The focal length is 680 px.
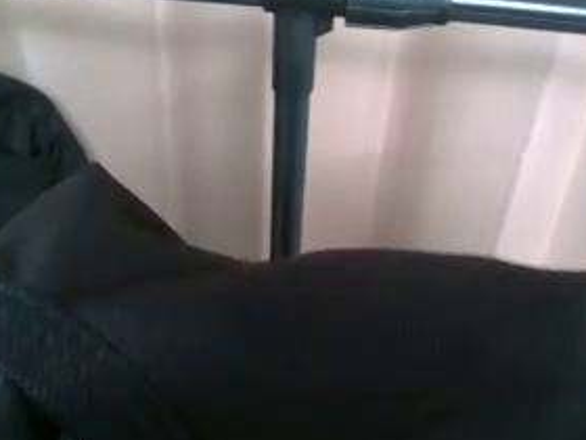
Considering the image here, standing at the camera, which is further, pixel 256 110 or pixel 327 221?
pixel 327 221

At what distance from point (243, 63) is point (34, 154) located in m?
0.197

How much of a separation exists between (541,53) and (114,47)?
0.391m

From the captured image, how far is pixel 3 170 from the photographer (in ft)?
1.860

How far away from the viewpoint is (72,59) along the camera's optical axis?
631 mm

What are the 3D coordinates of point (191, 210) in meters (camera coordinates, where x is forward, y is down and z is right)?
(0.761, -0.010, -0.110)

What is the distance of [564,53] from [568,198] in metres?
0.171

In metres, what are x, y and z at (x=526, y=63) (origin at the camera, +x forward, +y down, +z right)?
(0.610, -0.141, 0.213)

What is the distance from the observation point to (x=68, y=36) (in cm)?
61.6

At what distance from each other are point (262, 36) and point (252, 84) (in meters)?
0.049

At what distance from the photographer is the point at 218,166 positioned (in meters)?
0.700

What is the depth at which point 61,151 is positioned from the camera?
1.965ft

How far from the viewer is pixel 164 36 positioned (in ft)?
2.132

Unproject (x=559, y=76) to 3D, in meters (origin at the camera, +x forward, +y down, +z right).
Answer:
(0.616, -0.131, 0.246)

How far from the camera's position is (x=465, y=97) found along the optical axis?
25.39 inches

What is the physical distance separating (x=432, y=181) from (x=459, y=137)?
0.197 feet

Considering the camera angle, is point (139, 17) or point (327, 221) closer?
point (139, 17)

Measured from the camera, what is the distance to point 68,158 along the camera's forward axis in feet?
1.978

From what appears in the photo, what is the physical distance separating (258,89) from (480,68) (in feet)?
0.673

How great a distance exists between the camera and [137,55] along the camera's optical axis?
2.158ft
